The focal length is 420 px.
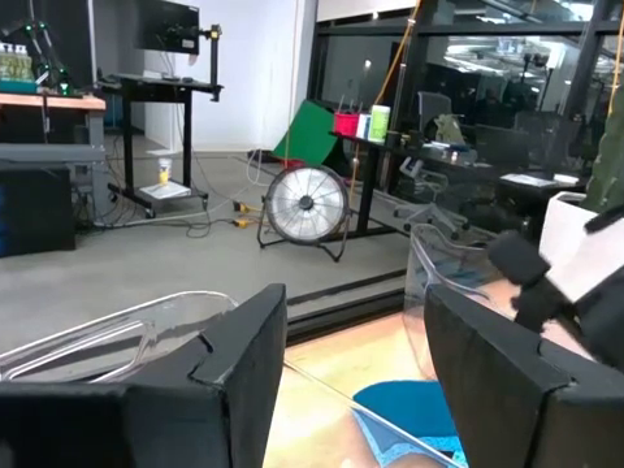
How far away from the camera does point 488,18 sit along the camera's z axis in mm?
3241

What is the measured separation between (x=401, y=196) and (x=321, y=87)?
64.21 inches

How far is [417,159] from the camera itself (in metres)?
2.299

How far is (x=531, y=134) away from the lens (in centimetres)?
235.0

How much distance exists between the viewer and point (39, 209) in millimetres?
2188

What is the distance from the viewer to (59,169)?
2180mm

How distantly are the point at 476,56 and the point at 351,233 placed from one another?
5.908 feet

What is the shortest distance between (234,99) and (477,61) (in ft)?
7.388

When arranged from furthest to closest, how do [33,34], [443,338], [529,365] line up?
1. [33,34]
2. [443,338]
3. [529,365]

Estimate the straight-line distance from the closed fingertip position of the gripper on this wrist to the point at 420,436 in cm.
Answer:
26.3

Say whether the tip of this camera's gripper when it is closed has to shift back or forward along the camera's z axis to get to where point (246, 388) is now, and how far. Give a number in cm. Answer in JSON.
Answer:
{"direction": "back", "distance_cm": 3.5}

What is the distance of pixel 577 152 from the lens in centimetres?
257.1

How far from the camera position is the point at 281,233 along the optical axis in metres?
2.460

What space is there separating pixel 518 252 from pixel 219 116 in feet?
13.798

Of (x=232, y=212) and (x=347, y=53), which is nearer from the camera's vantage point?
(x=232, y=212)

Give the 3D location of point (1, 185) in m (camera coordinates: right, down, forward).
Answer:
(-1.538, -0.242, 2.077)

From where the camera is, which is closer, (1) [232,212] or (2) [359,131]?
(2) [359,131]

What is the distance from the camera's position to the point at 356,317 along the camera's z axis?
0.462m

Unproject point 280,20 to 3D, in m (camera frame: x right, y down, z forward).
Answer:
(-0.310, -2.084, 4.102)

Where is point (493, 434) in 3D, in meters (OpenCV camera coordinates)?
(0.031, 0.035, 0.072)

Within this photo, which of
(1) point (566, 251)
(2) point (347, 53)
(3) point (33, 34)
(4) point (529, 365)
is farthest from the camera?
(2) point (347, 53)

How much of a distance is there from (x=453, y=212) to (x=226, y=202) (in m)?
1.657

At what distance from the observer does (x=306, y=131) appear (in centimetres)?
315.6

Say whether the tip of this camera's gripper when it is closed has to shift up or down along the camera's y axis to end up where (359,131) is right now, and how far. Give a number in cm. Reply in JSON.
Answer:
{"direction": "up", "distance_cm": 61.3}

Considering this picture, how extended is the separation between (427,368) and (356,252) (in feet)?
7.257

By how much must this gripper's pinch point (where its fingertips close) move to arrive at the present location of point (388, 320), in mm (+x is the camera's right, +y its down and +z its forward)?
(76, 78, 369)

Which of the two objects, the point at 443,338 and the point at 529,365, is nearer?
the point at 529,365
